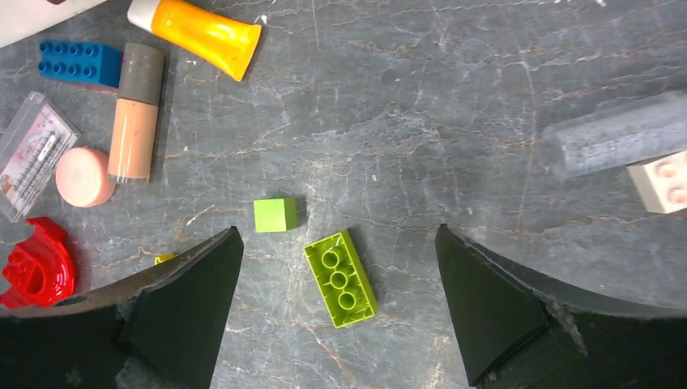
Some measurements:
Let me know the depth of the round pink disc.
A. 447 mm
B. 314 mm
C. 221 mm
B. 314 mm
Looking at the image, is the round pink disc situated on the gripper's left or right?
A. right
B. left
B. left
